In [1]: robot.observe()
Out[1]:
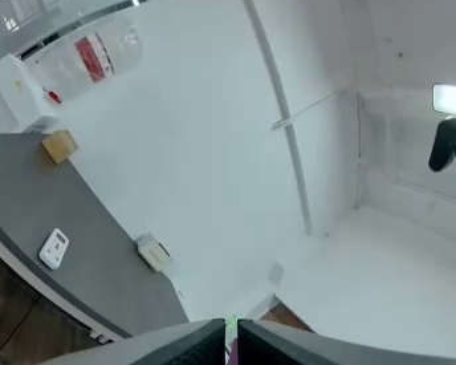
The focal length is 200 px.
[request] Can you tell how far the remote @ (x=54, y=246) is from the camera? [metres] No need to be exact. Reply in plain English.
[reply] The camera is separated from the remote @ (x=54, y=246) by 0.34 meters.
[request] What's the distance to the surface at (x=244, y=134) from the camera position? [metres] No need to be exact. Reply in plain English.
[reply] From the look of it, the surface at (x=244, y=134) is 1.38 meters from the camera.
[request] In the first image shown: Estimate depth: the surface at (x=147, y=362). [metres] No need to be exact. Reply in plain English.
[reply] In camera coordinates, the surface at (x=147, y=362) has a depth of 0.05 meters.
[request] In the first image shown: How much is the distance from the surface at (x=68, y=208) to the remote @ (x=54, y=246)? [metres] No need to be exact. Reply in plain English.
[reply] Measured in 3D, the distance from the surface at (x=68, y=208) to the remote @ (x=54, y=246) is 0.28 meters.
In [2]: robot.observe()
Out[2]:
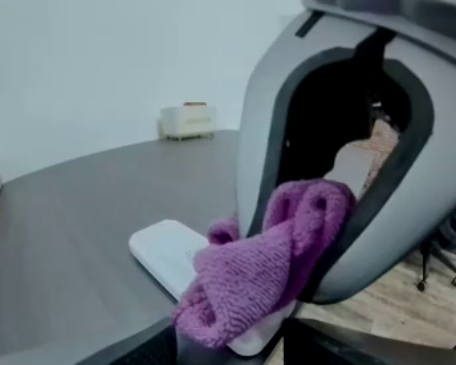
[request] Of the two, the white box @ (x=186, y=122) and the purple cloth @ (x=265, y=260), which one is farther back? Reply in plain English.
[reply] Of the white box @ (x=186, y=122) and the purple cloth @ (x=265, y=260), the more distant from the viewpoint is the white box.
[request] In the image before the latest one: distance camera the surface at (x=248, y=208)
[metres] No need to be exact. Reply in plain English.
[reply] The distance from the camera to the surface at (x=248, y=208) is 1.53 meters.
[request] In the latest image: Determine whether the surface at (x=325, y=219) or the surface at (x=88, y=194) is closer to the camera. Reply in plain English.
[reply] Between the surface at (x=325, y=219) and the surface at (x=88, y=194), the lens is nearest to the surface at (x=325, y=219).
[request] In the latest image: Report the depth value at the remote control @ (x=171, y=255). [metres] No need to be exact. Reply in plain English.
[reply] The depth at the remote control @ (x=171, y=255) is 0.13 meters.
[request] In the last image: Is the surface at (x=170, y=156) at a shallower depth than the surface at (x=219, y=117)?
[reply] yes
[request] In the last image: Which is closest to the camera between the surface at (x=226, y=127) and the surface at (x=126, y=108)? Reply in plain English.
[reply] Depth-wise, of the surface at (x=226, y=127) and the surface at (x=126, y=108), the nearer is the surface at (x=126, y=108).
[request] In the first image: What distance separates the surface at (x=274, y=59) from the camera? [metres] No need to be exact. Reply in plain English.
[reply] The depth at the surface at (x=274, y=59) is 1.33 meters.
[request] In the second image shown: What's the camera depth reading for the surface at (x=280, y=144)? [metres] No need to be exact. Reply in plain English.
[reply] The camera is separated from the surface at (x=280, y=144) by 0.10 meters.
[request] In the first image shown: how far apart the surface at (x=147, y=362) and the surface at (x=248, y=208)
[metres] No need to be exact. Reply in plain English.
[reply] A string stretched from the surface at (x=147, y=362) to the surface at (x=248, y=208) would measure 1.50 meters.
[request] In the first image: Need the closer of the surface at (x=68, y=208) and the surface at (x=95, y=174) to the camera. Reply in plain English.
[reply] Depth-wise, of the surface at (x=68, y=208) and the surface at (x=95, y=174), the nearer is the surface at (x=68, y=208).
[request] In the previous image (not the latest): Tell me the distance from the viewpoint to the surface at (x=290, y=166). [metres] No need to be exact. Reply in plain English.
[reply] The distance between the lens and the surface at (x=290, y=166) is 1.67 meters.
